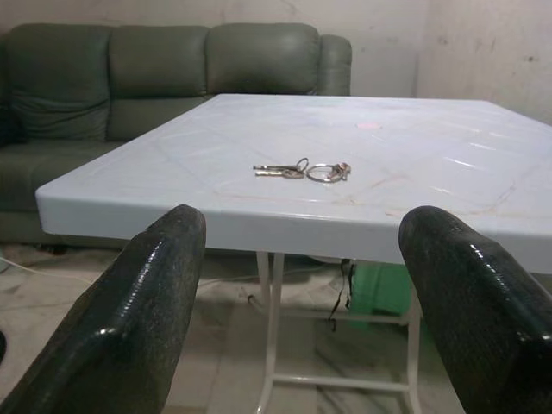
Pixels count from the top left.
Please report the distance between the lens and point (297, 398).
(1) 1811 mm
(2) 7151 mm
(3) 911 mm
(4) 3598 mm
(3)
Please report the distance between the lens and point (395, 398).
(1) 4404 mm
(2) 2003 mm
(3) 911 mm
(3)
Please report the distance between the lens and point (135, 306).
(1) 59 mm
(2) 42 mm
(1)
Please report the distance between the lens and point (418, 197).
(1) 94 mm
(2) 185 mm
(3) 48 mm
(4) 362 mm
(4)
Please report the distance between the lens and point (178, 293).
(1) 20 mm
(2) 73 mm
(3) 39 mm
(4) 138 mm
(2)
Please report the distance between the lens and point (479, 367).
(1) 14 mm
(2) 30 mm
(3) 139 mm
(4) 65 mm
(4)
